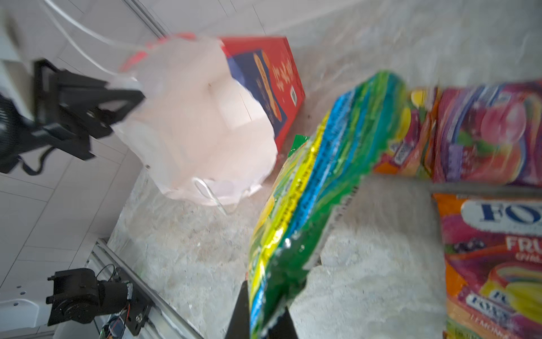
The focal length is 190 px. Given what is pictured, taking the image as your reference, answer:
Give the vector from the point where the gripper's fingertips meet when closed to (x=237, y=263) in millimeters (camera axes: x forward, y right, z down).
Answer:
(263, -43, 93)

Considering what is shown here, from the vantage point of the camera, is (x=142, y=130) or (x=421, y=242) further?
(x=142, y=130)

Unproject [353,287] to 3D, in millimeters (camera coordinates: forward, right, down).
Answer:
(254, 124, 131)

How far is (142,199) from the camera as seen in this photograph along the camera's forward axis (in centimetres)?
61.6

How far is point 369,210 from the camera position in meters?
0.275

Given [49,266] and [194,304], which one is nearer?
[194,304]

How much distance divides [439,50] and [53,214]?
100.3cm

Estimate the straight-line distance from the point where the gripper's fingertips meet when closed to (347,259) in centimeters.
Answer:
22.0

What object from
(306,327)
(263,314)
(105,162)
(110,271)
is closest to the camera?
(263,314)

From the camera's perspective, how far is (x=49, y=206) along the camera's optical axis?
573mm

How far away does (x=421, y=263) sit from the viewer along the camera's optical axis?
0.750 ft

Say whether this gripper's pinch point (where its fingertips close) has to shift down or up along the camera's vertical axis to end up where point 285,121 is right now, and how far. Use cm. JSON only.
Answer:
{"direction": "up", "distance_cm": 13.4}

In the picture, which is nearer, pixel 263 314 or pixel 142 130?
pixel 263 314

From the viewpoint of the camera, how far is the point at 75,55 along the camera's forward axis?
1.878 ft

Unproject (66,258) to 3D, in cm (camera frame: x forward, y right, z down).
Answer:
(62.2, -64.0, 23.1)

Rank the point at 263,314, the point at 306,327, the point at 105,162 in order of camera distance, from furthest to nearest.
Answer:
the point at 105,162
the point at 306,327
the point at 263,314

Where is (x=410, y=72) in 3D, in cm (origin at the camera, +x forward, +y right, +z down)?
(31.3, 24.5, -16.9)

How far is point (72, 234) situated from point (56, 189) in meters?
0.147

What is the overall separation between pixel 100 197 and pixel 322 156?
32.89 inches

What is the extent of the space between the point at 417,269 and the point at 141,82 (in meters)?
0.403

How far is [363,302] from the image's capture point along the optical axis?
0.800ft

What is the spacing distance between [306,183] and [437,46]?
0.405 m

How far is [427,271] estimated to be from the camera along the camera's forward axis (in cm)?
22.4

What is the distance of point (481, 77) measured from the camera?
0.261 meters

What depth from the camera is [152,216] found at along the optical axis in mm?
555

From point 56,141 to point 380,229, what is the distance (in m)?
0.420

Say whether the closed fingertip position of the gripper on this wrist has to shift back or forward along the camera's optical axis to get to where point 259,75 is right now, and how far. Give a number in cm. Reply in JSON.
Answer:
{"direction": "forward", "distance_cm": 13.8}
